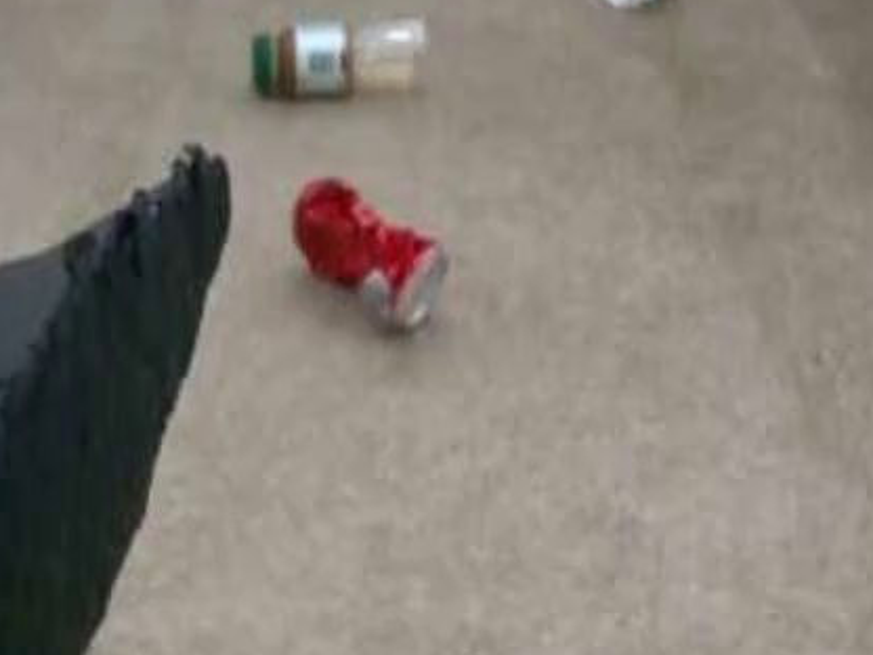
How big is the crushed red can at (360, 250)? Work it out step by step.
True span ≈ 12.1 cm
Edge pixels: (294, 207), (434, 299)
Span in the image = √((434 − 294)² + (299 − 207)²) = 168 px
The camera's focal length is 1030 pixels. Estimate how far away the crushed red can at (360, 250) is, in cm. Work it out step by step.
Distance from the camera = focal length × true span ÷ span in the image = 1030 × 12.1 ÷ 168 = 74.2 cm
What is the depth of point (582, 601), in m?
0.576
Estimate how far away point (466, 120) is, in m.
0.989
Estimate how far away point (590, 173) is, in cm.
94.0
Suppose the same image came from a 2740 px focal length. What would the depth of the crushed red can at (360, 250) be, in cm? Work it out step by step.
Distance from the camera = focal length × true span ÷ span in the image = 2740 × 12.1 ÷ 168 = 197.3 cm
